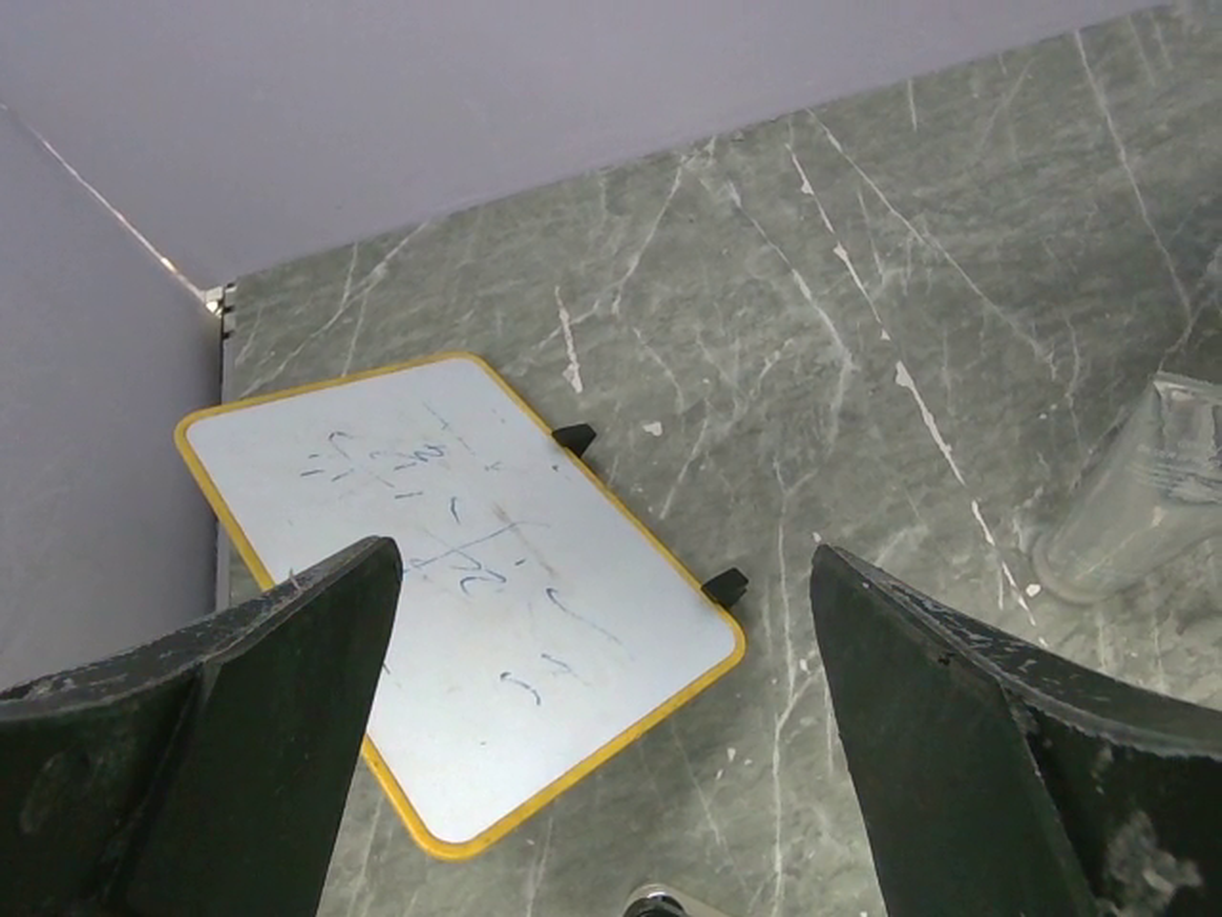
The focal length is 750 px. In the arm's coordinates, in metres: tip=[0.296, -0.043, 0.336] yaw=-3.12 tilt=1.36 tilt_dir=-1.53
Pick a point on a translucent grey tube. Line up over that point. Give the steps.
Translucent grey tube: pixel (1148, 501)
Where the gripper would land: (696, 757)
Gap right in the image ~ 0.215 m
Gap up in the image ~ 0.089 m
Image right, in the arm's axes = (cos(yaw), sin(yaw)) = (cos(-3.12), sin(-3.12)) = (-1.000, -0.022)
Image up, in the arm's axes = (-sin(yaw), cos(yaw)) = (0.022, -1.000)
Move = gap right * image right + gap up * image up = 0.215 * (-1.000, -0.022) + 0.089 * (0.022, -1.000) = (-0.213, -0.094) m
New position = tip + move = (0.296, -0.043) + (-0.213, -0.094) = (0.083, -0.137) m
Length of the move = sqrt((-0.213)**2 + (-0.094)**2) = 0.233 m
Lined up before moving (within 0.02 m)? 0.233 >= 0.02, so no
